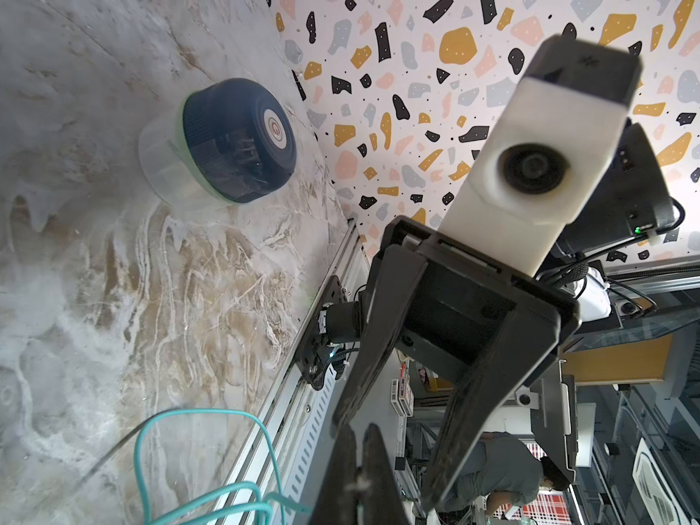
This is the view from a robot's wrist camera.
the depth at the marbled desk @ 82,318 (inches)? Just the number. 8.0
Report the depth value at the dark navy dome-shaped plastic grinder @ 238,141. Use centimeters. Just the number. 22.5
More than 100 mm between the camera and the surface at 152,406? yes
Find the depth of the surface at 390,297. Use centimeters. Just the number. 13.1
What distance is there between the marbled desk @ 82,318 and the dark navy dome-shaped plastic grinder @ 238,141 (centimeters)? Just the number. 15.4
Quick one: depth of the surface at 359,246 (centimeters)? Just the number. 74.3
